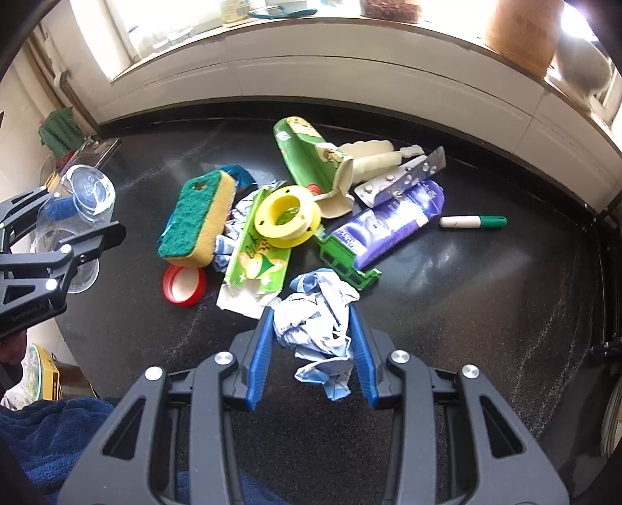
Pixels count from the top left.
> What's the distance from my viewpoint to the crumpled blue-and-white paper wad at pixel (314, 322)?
approximately 11.5cm
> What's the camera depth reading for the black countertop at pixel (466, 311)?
approximately 19.7cm
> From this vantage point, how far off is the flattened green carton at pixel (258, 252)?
approximately 21.4cm
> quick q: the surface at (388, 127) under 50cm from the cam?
yes
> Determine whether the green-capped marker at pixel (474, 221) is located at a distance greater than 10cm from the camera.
yes
